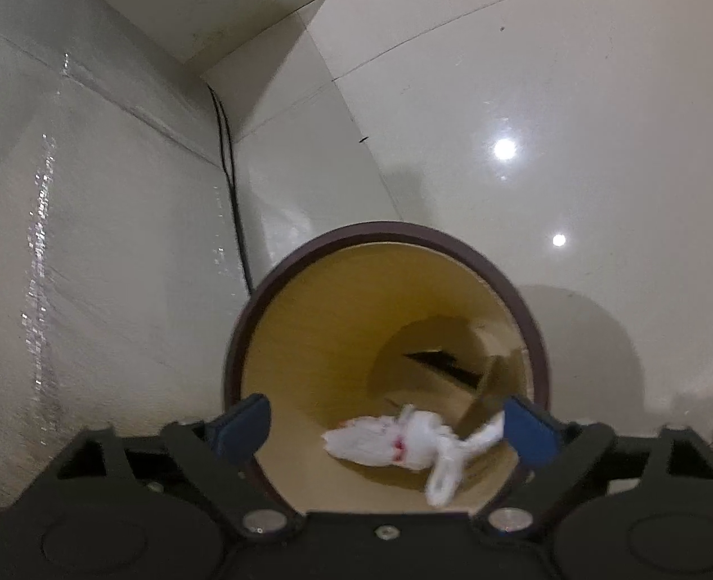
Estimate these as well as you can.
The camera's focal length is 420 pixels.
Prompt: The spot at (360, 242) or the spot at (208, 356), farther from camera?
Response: spot at (208, 356)

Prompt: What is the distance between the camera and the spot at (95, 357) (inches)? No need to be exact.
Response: 13

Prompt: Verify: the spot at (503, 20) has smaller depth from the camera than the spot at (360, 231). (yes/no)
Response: No

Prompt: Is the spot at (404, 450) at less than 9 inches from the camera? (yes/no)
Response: No

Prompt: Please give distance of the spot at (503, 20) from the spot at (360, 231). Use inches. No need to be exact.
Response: 23

